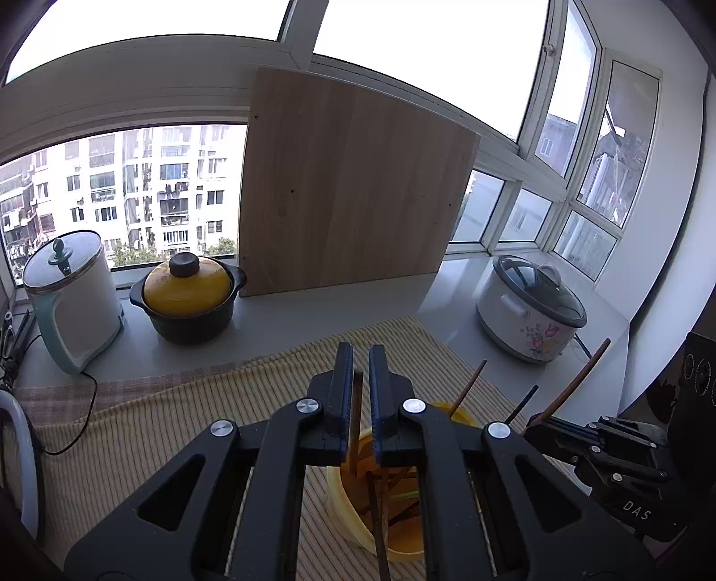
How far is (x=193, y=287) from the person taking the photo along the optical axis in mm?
348

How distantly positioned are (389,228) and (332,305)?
214 mm

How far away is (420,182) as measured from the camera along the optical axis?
0.583 metres

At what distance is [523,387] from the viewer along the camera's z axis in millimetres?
465

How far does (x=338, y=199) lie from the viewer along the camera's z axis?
499 mm

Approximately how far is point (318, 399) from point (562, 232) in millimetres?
1967

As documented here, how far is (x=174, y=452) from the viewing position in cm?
22.6

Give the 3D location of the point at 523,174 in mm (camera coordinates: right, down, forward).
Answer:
(646, -430, 886)

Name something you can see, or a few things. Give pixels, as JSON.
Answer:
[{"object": "chopstick", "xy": [355, 420]}]

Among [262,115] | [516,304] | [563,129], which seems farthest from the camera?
[563,129]

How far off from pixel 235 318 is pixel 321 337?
0.156 meters

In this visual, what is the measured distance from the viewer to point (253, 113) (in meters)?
0.339

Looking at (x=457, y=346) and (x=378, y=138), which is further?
(x=457, y=346)

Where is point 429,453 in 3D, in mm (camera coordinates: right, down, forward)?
(18, 44, 60)

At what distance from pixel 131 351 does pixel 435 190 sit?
70.2 cm

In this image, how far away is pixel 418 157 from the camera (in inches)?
21.30

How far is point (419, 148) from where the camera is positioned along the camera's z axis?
1.734 feet
